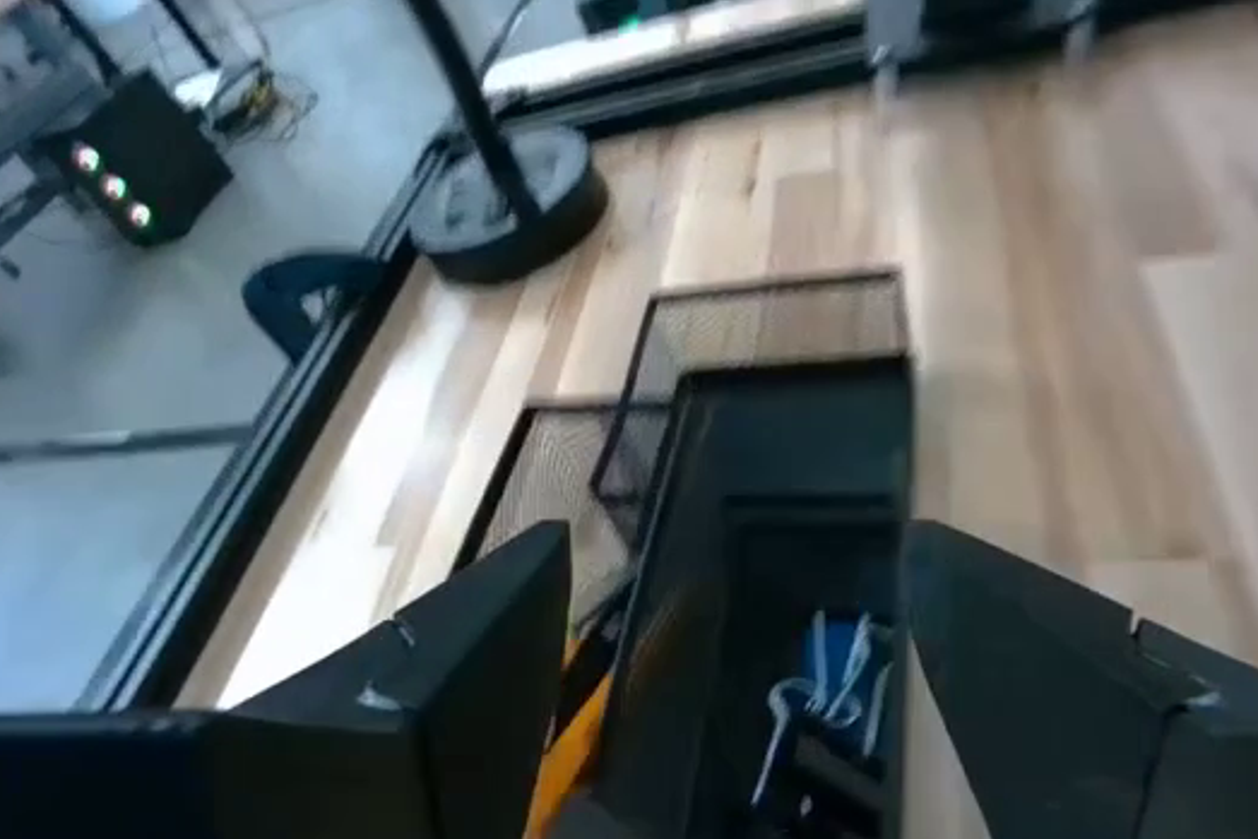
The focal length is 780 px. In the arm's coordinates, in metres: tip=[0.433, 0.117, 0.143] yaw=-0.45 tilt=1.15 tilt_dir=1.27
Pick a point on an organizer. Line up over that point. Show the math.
Organizer: at (785, 443)
Spot straight below the gripper: below the picture
Gap right in the picture ≈ -0.016 m
Gap up in the picture ≈ 0.160 m
Picture right, in the arm's axes = (cos(yaw), sin(yaw)) = (cos(-0.45), sin(-0.45)) = (0.900, -0.435)
Picture up, in the arm's axes = (-sin(yaw), cos(yaw)) = (0.435, 0.900)
Move = gap right × picture right + gap up × picture up = -0.016 × (0.900, -0.435) + 0.160 × (0.435, 0.900) = (0.055, 0.151) m
Target = tip + move = (0.433, 0.117) + (0.055, 0.151) = (0.488, 0.268) m
Length of the move = √(0.055² + 0.151²) = 0.161 m
Lined up before the move (within 0.02 m)? 0.161 ≥ 0.02, so no
